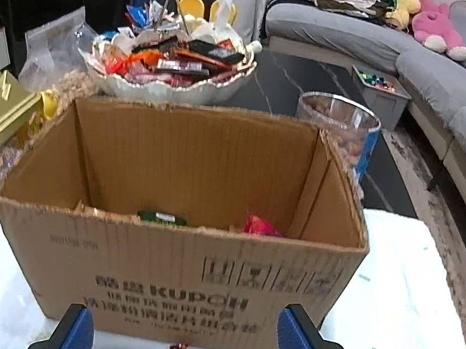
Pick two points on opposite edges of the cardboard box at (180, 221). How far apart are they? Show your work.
True span ≈ 20.0 cm
Endpoints: (164, 341), (197, 107)
Apparent span = √((197 - 164)² + (341 - 107)²) = 236 px
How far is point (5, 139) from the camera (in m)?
0.36
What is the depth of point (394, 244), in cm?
37.5
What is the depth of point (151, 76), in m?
0.46
